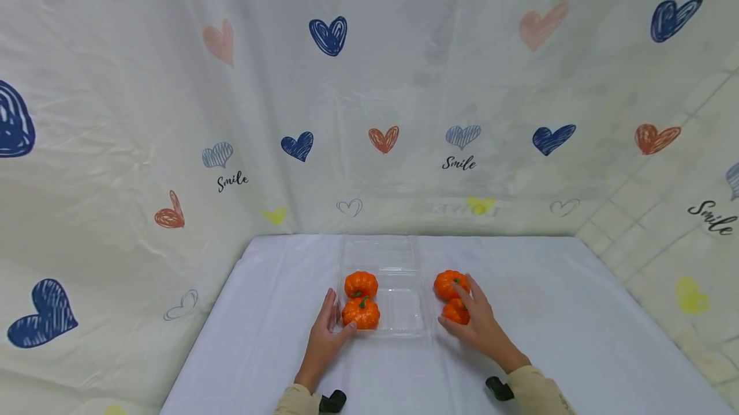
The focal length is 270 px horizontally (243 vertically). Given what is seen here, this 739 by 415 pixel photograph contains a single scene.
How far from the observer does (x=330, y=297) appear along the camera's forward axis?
607mm

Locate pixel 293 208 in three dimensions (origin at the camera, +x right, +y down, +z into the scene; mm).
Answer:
(-201, 4, 807)

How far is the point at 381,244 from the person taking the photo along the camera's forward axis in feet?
2.662

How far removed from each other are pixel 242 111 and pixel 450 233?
0.712 meters

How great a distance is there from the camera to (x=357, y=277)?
24.77 inches

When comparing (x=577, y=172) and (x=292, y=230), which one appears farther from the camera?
(x=292, y=230)

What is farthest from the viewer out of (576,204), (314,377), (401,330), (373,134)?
(576,204)

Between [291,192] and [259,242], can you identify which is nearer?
[291,192]

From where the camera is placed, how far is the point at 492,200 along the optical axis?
0.789 meters

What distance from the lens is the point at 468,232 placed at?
882 millimetres

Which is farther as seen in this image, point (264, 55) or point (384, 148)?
point (384, 148)

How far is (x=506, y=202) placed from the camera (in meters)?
0.784

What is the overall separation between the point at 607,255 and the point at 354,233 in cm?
70.0

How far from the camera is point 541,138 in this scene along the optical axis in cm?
65.0

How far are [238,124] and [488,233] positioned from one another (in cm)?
79.0

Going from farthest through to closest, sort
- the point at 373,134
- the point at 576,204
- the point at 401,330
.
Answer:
the point at 576,204
the point at 373,134
the point at 401,330

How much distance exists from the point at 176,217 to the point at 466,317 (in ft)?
1.957

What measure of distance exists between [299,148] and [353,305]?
1.426ft

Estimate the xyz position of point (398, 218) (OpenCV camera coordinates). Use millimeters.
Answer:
(120, 39, 870)

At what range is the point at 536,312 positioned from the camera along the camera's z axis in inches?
24.41

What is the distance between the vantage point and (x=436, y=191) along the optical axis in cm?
79.5

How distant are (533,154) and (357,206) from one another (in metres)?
0.485

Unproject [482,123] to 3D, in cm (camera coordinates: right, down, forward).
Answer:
(29.0, -22.2, 64.7)
